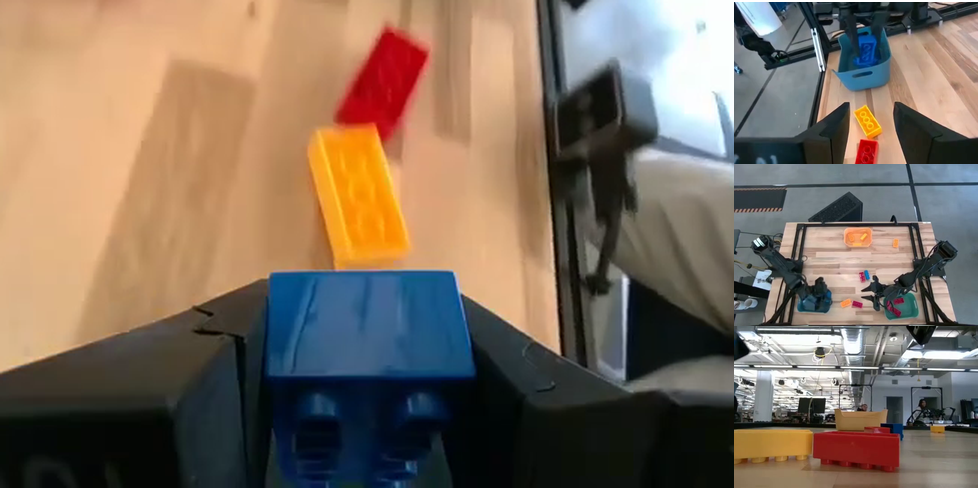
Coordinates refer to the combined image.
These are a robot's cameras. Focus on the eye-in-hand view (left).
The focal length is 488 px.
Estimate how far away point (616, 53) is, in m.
1.83
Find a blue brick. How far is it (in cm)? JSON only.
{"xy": [365, 342], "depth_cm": 7.5}
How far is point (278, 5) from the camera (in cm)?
29.4
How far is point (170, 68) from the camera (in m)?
0.26
